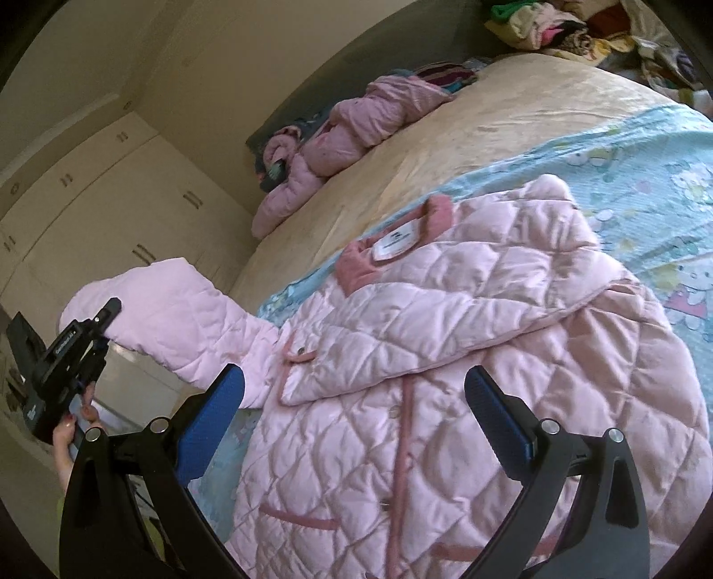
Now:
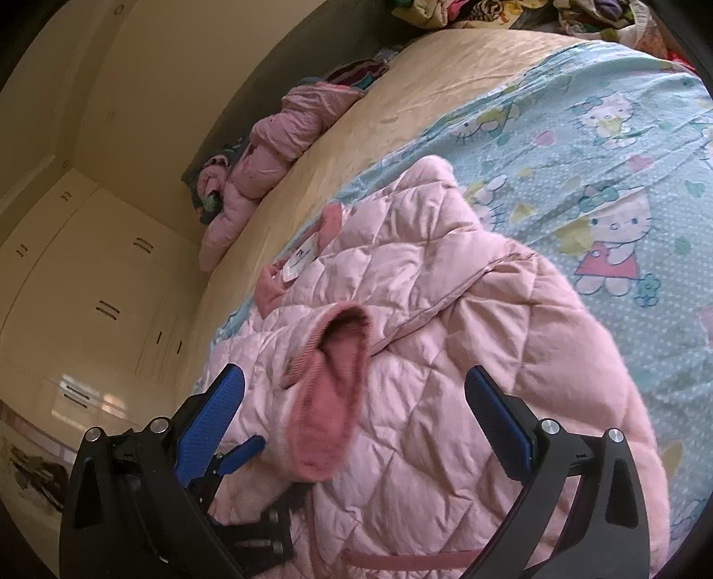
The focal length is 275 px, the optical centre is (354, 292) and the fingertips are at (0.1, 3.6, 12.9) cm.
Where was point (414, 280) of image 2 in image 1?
[548, 283]
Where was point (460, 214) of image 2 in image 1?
[587, 234]
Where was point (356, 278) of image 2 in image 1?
[484, 272]
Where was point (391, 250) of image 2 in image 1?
[522, 252]
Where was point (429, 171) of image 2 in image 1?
[558, 189]
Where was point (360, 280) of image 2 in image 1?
[488, 274]
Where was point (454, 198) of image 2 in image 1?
[581, 219]
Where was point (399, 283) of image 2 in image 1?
[534, 283]
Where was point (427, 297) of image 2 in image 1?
[563, 299]
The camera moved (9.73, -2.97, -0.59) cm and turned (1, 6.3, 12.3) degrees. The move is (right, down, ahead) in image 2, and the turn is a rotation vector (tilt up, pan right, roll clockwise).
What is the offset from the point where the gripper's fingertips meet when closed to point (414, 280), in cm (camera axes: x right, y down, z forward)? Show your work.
Same point in image 1: (548, 283)
Lens distortion: too large to triangulate
Estimated depth ≈ 23.0 cm
Right of the camera = (x - centre x) * depth / focal length = (414 - 354) * 23.0 / 275 = 5.0 cm
Down from the camera = (y - centre y) * depth / focal length = (280 - 292) * 23.0 / 275 = -1.0 cm
Offset = (right, down, depth) - fingertips = (5.0, -1.0, 23.0) - (0.1, 3.6, 12.9) = (4.9, -4.6, 10.1) cm
Is that point where the fingertips would close? no
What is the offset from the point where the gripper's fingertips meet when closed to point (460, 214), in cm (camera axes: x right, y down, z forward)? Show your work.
Same point in image 1: (587, 234)
Lens distortion: too large to triangulate
Estimated depth ≈ 22.6 cm
Right of the camera ≈ 9.5 cm
Down from the camera ≈ -7.0 cm
Offset = (right, down, depth) - fingertips = (9.5, -7.0, 22.6) - (0.1, 3.6, 12.9) = (9.4, -10.6, 9.7) cm
Is that point where the fingertips would close? no
